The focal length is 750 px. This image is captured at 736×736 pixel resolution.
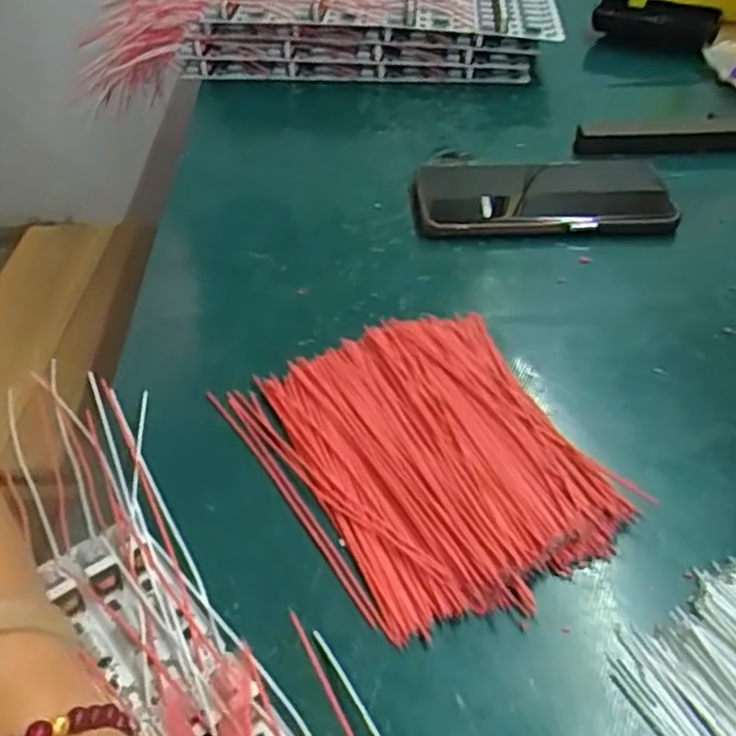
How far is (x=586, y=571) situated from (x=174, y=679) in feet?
0.537

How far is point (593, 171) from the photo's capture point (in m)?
0.511

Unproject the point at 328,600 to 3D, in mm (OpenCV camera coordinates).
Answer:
(-16, 90, 292)

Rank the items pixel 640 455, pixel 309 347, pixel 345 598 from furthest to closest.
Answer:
pixel 309 347 → pixel 640 455 → pixel 345 598

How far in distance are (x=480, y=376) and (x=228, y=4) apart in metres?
0.422

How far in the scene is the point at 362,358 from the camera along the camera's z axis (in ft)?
1.213

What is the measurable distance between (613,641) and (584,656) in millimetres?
13

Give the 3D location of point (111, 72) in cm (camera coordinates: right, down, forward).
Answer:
(-22.7, -26.2, 66.6)

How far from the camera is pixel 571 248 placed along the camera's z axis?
0.459m

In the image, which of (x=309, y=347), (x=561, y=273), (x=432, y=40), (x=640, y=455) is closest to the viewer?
(x=640, y=455)

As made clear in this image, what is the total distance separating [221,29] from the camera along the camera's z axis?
62.2 cm

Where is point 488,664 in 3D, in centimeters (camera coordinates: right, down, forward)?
(4.5, 10.9, 27.7)

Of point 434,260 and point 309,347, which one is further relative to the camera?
point 434,260

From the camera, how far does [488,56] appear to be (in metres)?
0.604

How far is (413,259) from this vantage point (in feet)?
1.492

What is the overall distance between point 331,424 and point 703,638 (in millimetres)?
173

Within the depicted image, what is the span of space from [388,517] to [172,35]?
1.653 ft

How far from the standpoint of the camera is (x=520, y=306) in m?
0.419

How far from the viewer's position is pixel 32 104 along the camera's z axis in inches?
55.03

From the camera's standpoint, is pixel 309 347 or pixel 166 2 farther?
pixel 166 2

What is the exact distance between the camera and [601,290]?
43.0 cm

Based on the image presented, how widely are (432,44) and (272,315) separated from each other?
1.041 ft

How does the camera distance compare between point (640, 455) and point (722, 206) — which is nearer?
point (640, 455)
